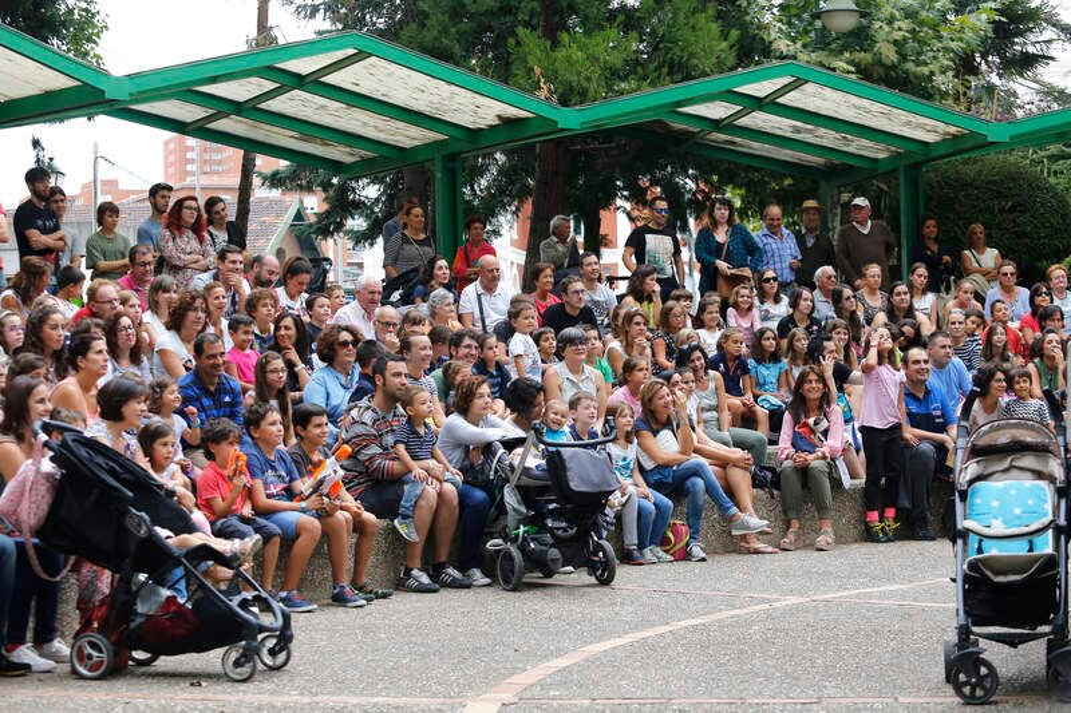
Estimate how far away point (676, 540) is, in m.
13.484
